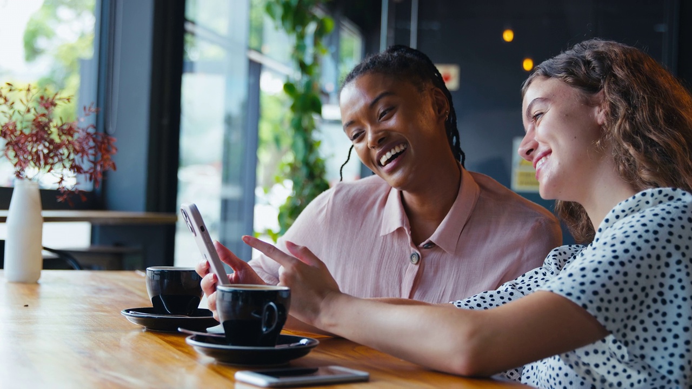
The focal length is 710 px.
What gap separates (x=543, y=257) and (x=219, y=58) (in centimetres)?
322

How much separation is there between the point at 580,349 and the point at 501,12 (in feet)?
11.6

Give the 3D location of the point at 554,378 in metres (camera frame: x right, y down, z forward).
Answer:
(0.34, 0.30, 1.16)

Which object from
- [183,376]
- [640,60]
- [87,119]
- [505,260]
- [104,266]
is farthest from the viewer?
[87,119]

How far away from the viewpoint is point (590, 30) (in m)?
4.03

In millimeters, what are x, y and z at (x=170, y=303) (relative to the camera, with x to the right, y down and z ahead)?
(-328, 205, 1324)

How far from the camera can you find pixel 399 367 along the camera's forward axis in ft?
3.44

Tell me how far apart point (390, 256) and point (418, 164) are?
257mm

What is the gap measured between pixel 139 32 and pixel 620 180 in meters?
3.19

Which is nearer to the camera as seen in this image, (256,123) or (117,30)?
(117,30)

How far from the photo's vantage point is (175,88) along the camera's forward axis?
13.2 ft

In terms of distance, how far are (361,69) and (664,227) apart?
3.67ft

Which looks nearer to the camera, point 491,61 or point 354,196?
point 354,196

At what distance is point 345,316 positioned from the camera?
109cm

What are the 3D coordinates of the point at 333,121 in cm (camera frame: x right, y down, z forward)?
(-11, -63, 614)

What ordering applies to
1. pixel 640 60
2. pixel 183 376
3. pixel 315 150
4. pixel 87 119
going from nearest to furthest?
pixel 183 376
pixel 640 60
pixel 87 119
pixel 315 150

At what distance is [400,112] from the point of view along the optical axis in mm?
1896

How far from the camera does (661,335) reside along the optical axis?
39.7 inches

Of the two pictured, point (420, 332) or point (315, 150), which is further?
point (315, 150)

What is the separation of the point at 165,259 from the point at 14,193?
6.99 feet

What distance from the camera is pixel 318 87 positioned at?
16.3 ft

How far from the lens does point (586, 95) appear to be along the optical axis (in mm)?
1275

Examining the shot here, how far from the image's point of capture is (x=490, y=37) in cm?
431
